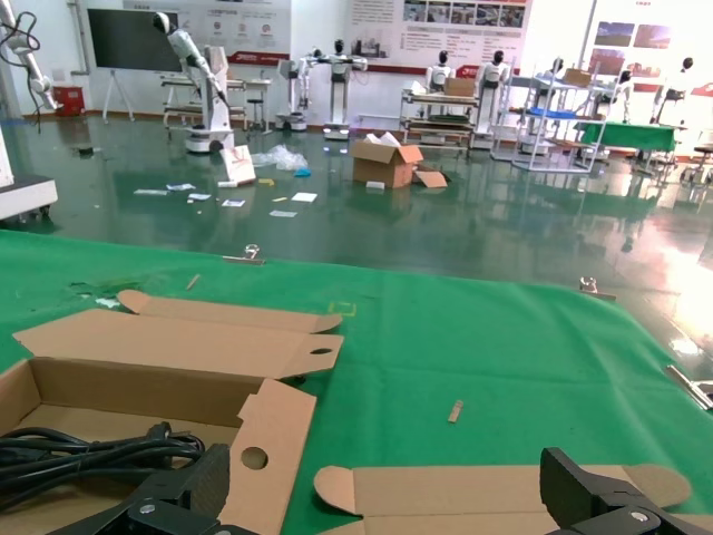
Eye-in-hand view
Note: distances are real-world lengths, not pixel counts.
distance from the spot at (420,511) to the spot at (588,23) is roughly 6.38 m
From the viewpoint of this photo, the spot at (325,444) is 0.42 m away.
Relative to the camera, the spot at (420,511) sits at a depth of 0.36 m.
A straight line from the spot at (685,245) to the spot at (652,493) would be 3.67 m long.
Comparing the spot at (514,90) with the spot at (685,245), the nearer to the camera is the spot at (685,245).
